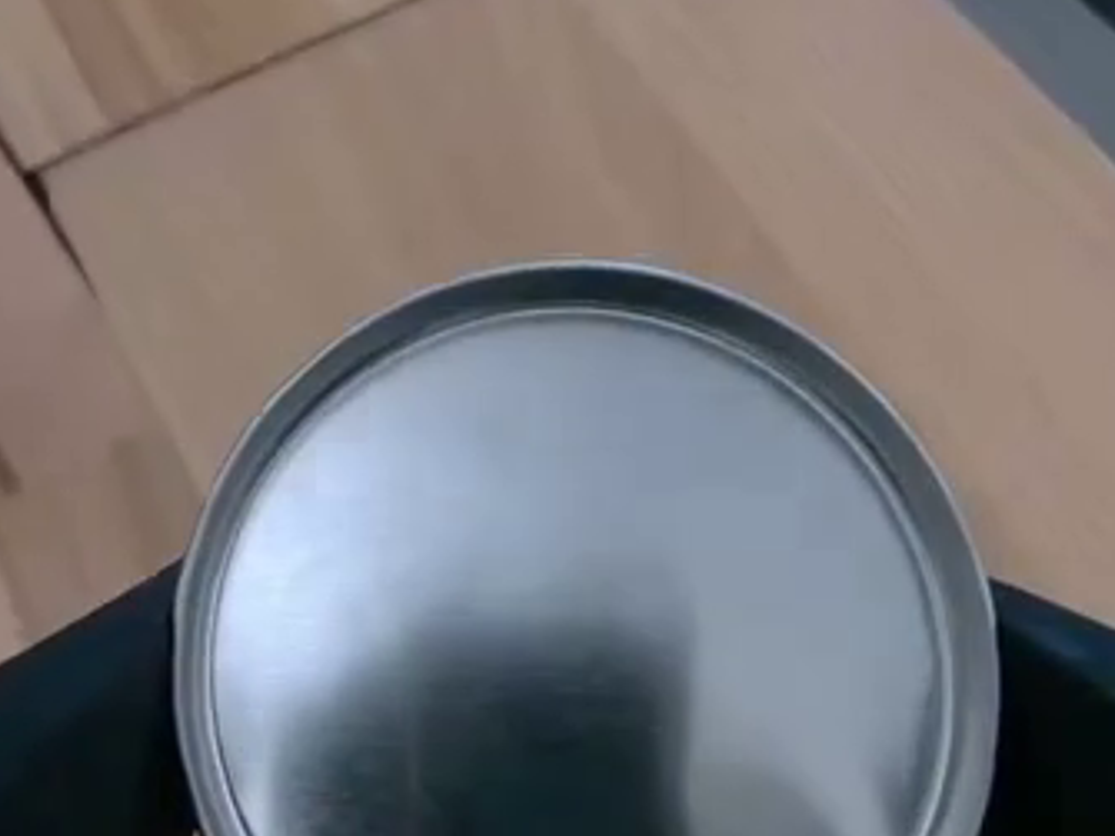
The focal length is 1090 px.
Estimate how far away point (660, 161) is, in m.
0.232
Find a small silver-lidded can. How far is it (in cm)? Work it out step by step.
Position in the image: (584, 671)
Opposite edges: (181, 632), (990, 632)
Size in the image = 990 - 181 = 809 px
Actual size ~ 6.6 cm
Depth = focal length * actual size / size in the image = 1090 * 6.6 / 809 = 8.9 cm
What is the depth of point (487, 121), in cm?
23.7
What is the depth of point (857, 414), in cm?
9.5
